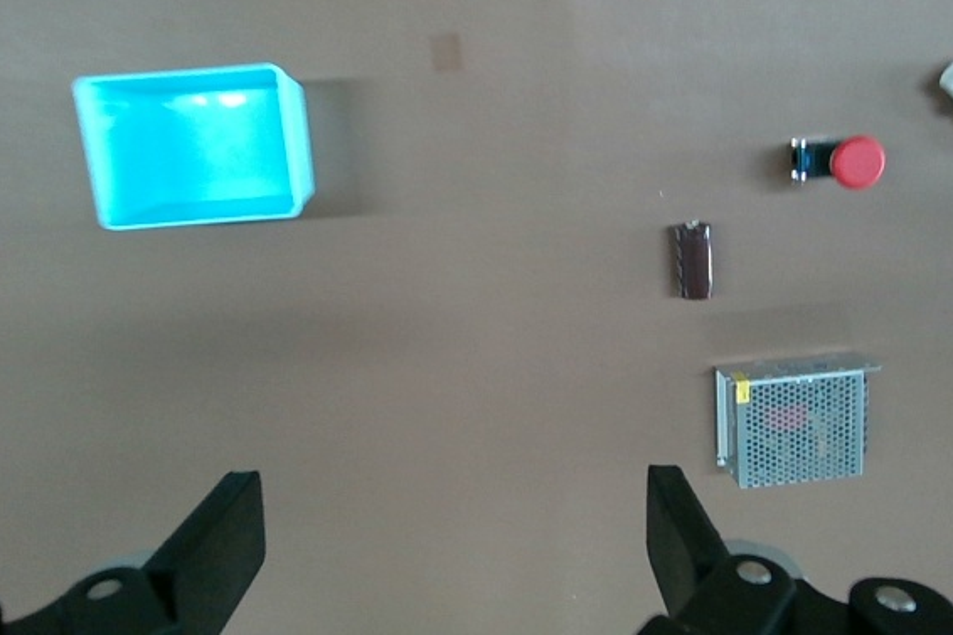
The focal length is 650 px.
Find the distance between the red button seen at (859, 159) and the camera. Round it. 0.48 metres
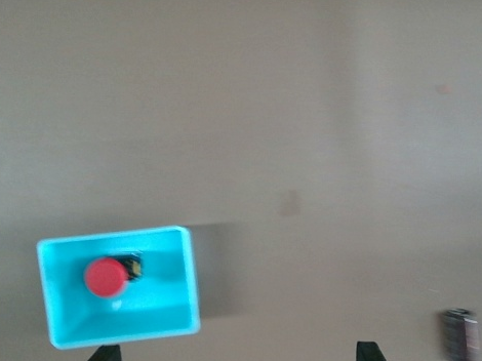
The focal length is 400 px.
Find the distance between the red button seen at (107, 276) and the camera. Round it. 0.40 metres
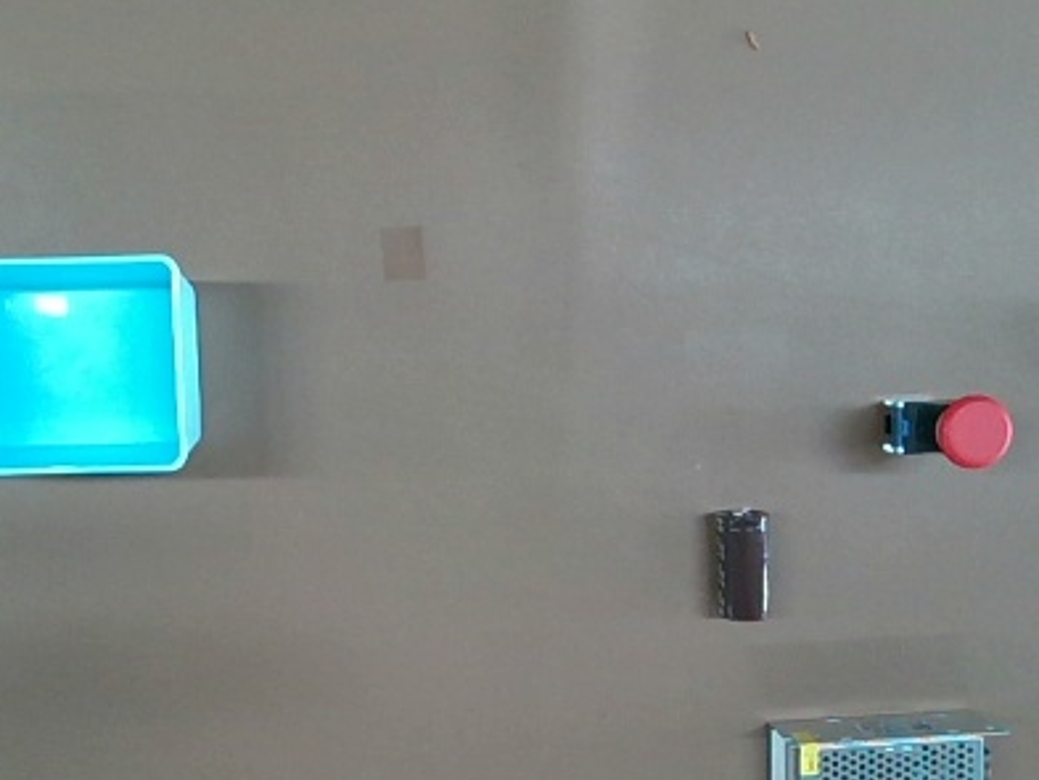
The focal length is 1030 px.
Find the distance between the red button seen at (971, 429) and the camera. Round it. 0.53 metres
